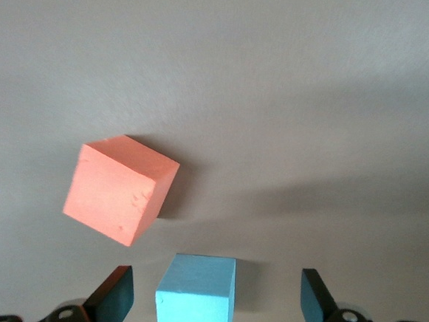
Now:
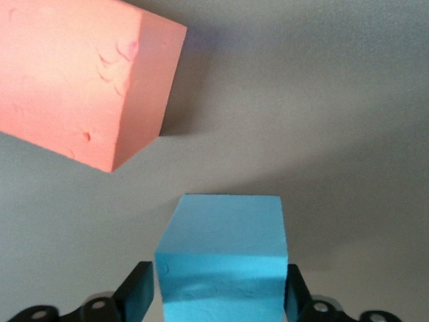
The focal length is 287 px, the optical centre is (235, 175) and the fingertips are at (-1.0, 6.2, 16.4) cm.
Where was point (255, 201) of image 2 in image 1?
[219, 261]
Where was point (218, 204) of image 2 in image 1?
[196, 262]
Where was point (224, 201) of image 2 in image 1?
[200, 260]
